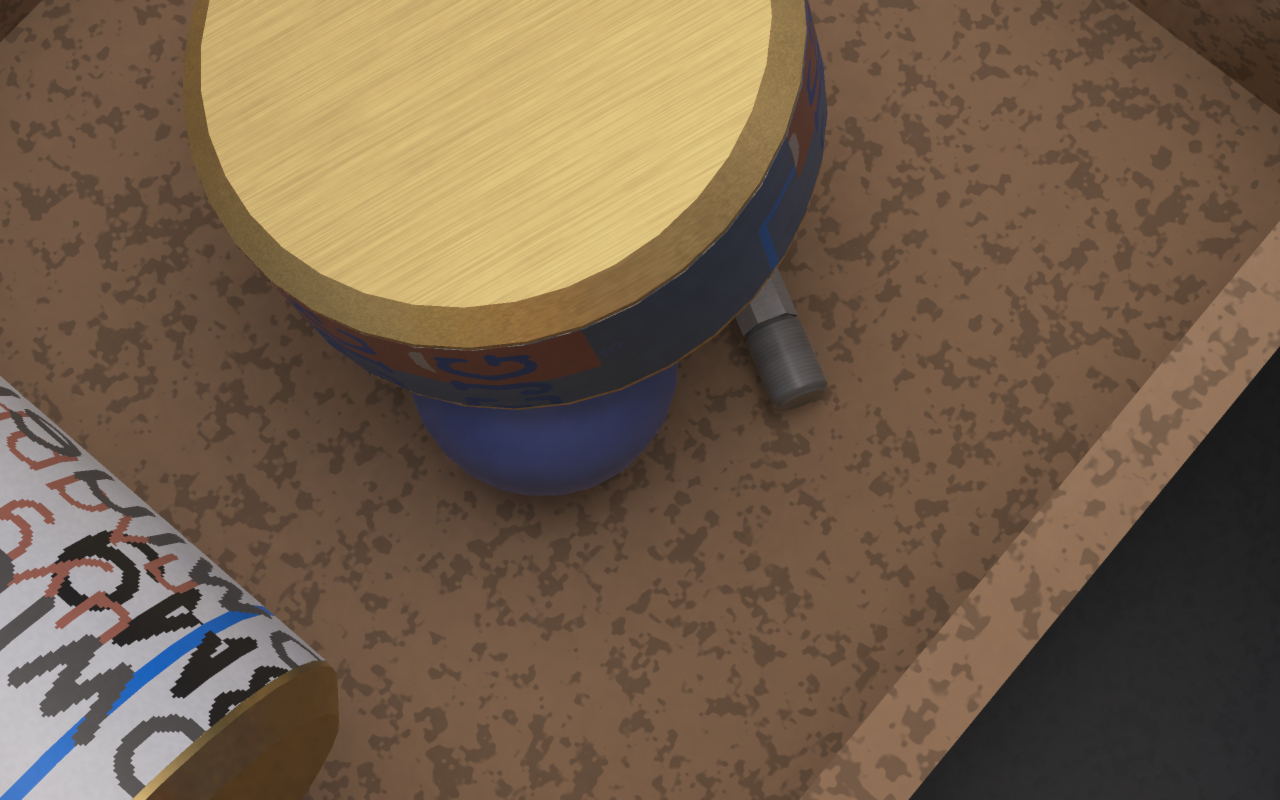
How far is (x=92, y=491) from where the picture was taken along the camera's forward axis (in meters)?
0.275

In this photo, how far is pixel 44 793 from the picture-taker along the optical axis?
24.6cm

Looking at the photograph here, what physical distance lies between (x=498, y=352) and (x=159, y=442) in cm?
9.0

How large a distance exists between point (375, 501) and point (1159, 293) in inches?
5.07

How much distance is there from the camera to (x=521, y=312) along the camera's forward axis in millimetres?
297

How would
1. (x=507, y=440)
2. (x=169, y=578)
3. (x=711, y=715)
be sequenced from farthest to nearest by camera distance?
1. (x=711, y=715)
2. (x=507, y=440)
3. (x=169, y=578)

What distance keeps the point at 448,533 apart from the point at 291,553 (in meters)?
0.025

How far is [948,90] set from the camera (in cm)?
38.6

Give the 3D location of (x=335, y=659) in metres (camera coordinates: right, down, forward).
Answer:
(-0.047, 0.040, 0.362)

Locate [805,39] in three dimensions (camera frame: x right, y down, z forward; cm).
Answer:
(2.1, -4.7, 30.5)

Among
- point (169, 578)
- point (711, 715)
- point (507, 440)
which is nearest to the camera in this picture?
point (169, 578)

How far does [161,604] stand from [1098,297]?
17.4cm

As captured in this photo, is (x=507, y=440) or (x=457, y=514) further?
(x=457, y=514)

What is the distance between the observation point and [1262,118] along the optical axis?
0.384 meters

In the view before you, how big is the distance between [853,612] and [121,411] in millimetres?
119

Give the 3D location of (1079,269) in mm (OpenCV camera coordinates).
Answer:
(70, -21, 377)

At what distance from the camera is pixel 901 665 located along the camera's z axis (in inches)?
14.21

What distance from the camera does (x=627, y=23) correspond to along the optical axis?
0.305 metres

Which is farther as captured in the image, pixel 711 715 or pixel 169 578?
pixel 711 715

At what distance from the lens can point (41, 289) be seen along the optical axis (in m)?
0.377

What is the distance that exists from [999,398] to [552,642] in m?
0.080

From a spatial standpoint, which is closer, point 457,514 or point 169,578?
point 169,578

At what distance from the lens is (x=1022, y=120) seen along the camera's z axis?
38.4 cm
